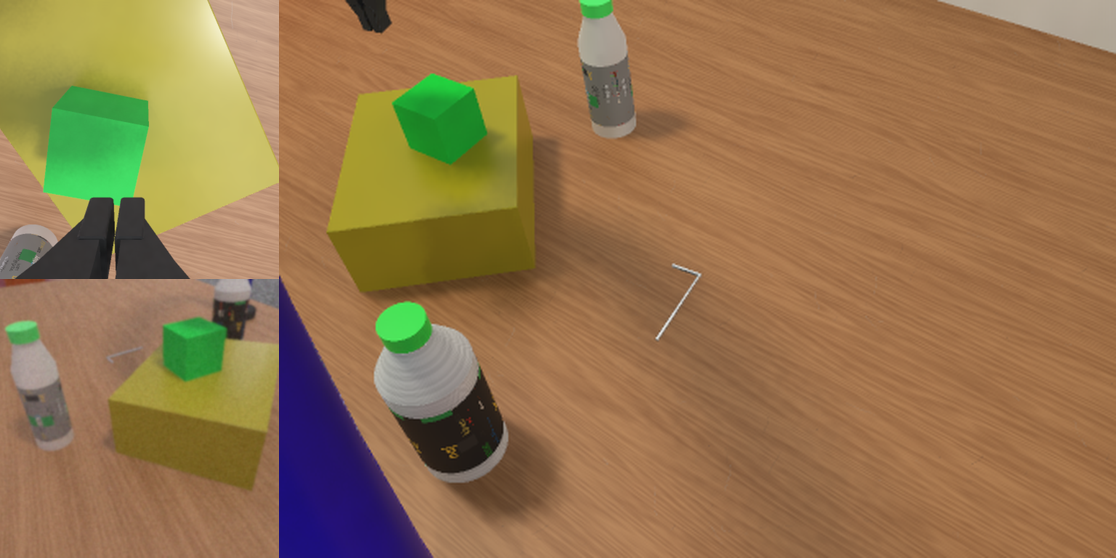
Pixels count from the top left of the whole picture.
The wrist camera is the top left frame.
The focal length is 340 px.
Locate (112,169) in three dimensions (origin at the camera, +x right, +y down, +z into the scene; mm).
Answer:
(-15, 16, 184)

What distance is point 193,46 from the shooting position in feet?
0.680

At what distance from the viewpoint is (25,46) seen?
209mm

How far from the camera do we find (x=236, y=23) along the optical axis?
275 millimetres

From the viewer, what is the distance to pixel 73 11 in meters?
0.201

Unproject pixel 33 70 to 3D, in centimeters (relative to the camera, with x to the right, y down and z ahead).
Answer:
(-6.5, -4.3, 21.4)

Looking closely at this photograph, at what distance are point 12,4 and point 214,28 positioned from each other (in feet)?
0.389

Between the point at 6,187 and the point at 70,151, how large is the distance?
18.3 cm

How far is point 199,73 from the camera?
21.3 centimetres

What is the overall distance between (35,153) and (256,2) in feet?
0.666

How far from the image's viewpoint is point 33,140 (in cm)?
23.2

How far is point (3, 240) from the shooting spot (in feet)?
1.171

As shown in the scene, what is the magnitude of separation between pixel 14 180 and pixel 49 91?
0.478ft

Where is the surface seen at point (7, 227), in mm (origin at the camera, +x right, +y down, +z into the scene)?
(-134, 89, 351)

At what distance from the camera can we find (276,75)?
289 millimetres

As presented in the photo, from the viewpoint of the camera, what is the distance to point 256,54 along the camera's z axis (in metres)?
0.283
